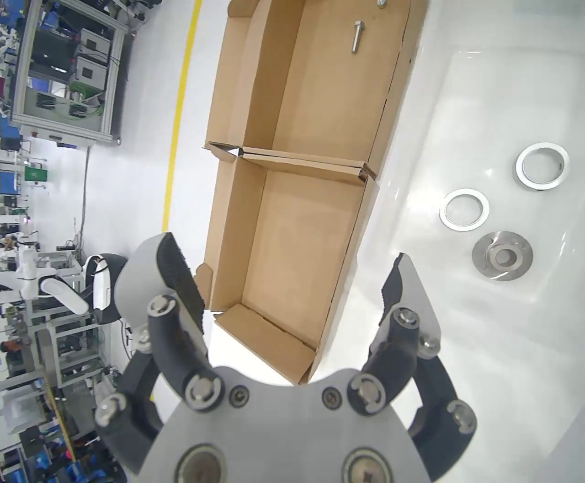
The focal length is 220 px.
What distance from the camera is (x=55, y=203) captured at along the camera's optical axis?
405.1cm

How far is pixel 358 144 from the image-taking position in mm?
318

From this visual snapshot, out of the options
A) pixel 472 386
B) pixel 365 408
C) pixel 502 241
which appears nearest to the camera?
pixel 365 408

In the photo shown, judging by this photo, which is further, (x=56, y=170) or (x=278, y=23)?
(x=56, y=170)

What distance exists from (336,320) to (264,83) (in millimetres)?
409

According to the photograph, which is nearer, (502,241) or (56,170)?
(502,241)

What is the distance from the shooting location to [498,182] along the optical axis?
233 mm

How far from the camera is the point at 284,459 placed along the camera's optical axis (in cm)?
4.9

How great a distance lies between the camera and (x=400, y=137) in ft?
0.932

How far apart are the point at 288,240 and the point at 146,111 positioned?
239.1 centimetres

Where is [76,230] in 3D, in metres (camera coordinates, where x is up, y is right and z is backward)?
(0.235, -3.390, -3.365)

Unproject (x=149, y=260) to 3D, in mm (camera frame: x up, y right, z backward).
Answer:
(-6, -54, -86)

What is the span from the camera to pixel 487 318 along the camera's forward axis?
24.6cm

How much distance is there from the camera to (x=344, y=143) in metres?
0.330

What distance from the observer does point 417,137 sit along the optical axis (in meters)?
0.274

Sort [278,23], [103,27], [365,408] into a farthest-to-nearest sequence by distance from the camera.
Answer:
[103,27]
[278,23]
[365,408]

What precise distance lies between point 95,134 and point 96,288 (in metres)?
1.573

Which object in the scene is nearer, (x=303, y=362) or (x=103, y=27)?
(x=303, y=362)

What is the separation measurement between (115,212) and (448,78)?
3.132 meters

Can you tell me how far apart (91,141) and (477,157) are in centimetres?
319.3

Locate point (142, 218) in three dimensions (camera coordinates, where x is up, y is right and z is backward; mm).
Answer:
(259, -1434, -2145)

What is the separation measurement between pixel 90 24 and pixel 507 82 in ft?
11.221

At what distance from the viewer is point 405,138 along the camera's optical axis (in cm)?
28.1
